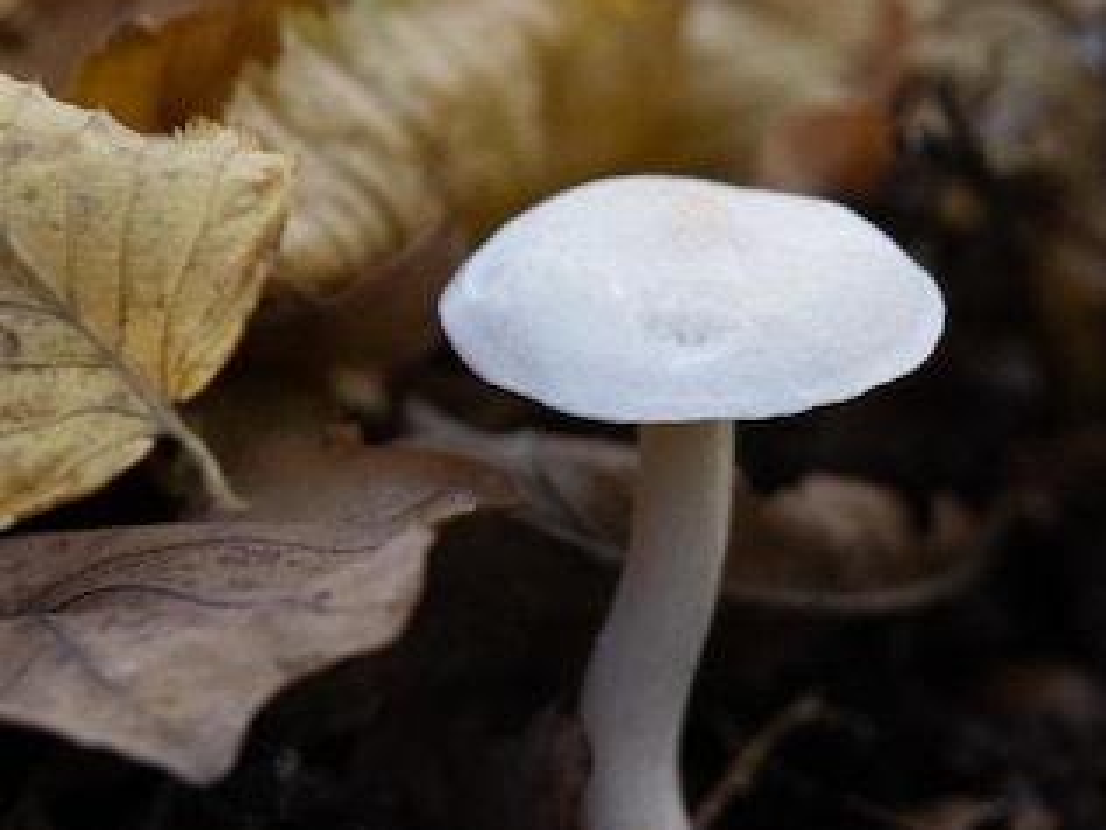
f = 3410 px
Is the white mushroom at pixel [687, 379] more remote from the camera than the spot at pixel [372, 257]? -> no
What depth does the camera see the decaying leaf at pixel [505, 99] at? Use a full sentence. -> The distance from the camera to the decaying leaf at pixel [505, 99] is 30.5 centimetres.
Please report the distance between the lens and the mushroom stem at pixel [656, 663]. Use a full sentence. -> Relative to the camera, the mushroom stem at pixel [656, 663] sits at a depth of 27.9 centimetres.
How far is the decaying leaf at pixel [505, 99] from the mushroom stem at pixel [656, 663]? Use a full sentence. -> A string stretched from the decaying leaf at pixel [505, 99] to the mushroom stem at pixel [656, 663] would measure 5.7 centimetres.
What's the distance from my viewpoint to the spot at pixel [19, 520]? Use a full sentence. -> The distance from the camera to the spot at pixel [19, 520] is 25.3 centimetres.
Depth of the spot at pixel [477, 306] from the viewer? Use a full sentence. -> The camera sees the spot at pixel [477, 306] at a depth of 25.3 centimetres.
